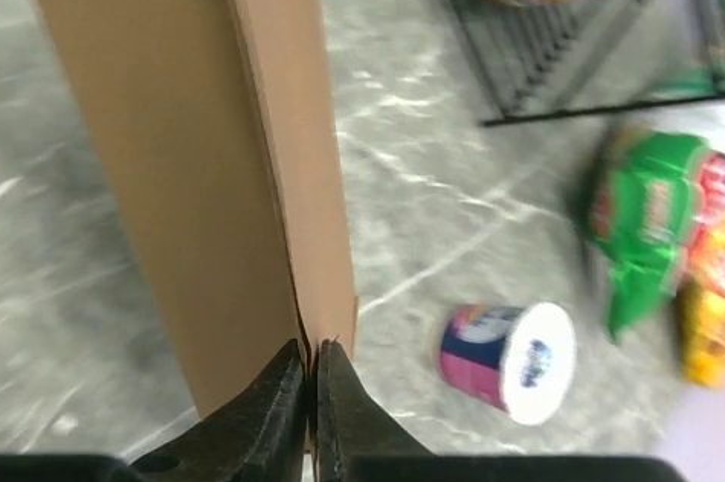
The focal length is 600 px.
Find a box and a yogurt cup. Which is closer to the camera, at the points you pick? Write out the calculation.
Box: pixel (185, 20), depth ≈ 12.9 cm
Yogurt cup: pixel (510, 356), depth ≈ 33.2 cm
Compare the depths: 12.9 < 33.2
Closer to the camera: box
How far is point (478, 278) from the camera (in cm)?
41.1
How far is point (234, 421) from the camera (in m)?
0.092
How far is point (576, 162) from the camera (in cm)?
46.9
